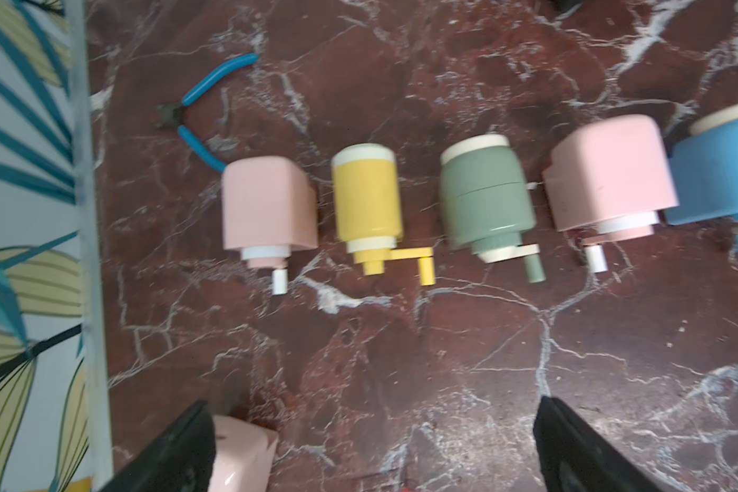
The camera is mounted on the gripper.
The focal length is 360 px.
hand lateral shift for the pink pencil sharpener near <610, 186>: right: 0.155 metres
the pink pencil sharpener near <610, 186> ahead of fingertips along the tool axis: 0.154 metres
TCP lateral offset to the yellow sharpener near <363, 169>: left: 0.008 metres
sensor-to-yellow sharpener near <363, 169> distance: 0.248 metres
wrist frame vert delta from the gripper's centerline to the yellow sharpener near <363, 169>: up: 0.001 metres
